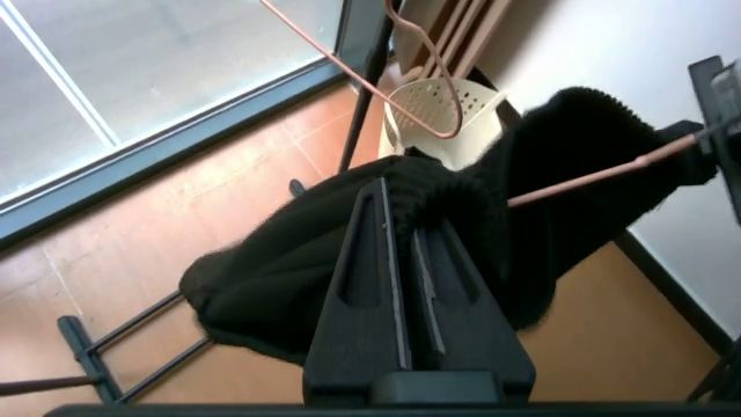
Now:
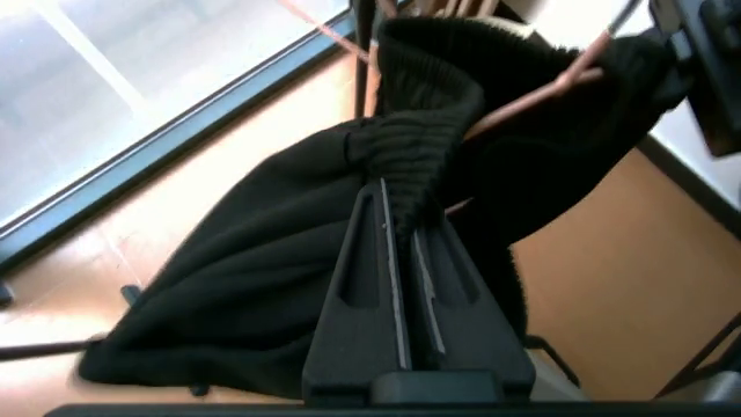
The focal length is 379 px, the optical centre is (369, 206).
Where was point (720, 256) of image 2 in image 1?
[657, 317]
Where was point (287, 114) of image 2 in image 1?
[263, 147]
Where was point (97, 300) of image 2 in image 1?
[27, 333]
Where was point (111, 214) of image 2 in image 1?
[58, 235]
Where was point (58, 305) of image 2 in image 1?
out of view
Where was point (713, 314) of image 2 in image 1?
[652, 371]
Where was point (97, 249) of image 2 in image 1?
[35, 273]
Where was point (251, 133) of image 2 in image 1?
[224, 163]
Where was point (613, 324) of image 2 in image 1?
[566, 379]
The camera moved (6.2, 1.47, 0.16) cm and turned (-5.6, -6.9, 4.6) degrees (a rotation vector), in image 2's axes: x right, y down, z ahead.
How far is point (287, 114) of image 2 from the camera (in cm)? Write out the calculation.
In image 1: (263, 147)
Lens distortion: small
Without the rotation = (263, 147) rotated by (5.6, 6.9, -4.6) degrees = (304, 117)
Shift in x = 304 - 287 = 17 px
Pixels from centre = 304 - 369 = -65 px
Depth = (focal length * move right - pixels from centre * move ahead) / shift = (379 * 6.2 - (-65) * 0.16) / 17 = (2349.8 - (-10.4)) / 17 = 2360.2 / 17 = 138.8 cm
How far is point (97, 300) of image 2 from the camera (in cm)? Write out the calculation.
In image 1: (27, 333)
Lens distortion: small
Without the rotation = (27, 333) rotated by (5.6, 6.9, -4.6) degrees = (118, 306)
Shift in x = 118 - 97 = 21 px
Pixels from centre = 118 - 369 = -251 px
Depth = (focal length * move right - pixels from centre * move ahead) / shift = (379 * 6.2 - (-251) * 0.16) / 21 = (2349.8 - (-40.16)) / 21 = 2389.96 / 21 = 113.8 cm
